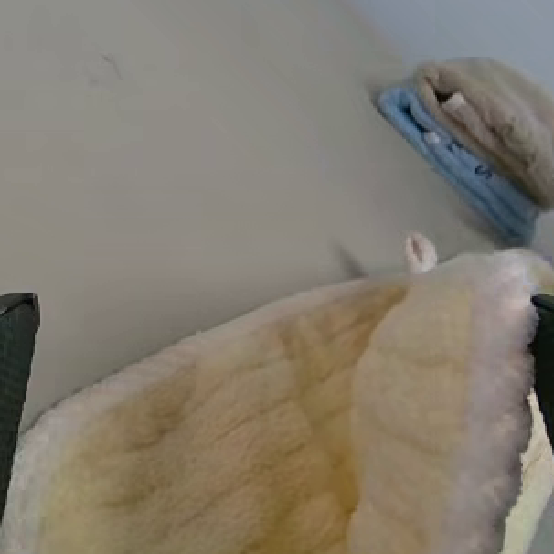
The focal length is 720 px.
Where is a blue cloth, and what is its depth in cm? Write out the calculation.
Location: (487, 191)
Opposite edges: (387, 89), (533, 235)
Apparent span = sqrt((533 - 387)**2 + (235 - 89)**2) = 206 px
Actual span ~ 15.7 cm
Depth = focal length * actual span / apparent span = 720 * 15.7 / 206 = 54.9 cm
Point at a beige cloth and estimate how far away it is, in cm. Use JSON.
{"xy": [512, 123], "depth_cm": 51.3}
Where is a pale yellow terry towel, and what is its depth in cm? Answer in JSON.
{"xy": [293, 507], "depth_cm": 17.1}
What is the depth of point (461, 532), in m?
0.092
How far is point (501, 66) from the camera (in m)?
0.569
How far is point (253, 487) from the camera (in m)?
0.169
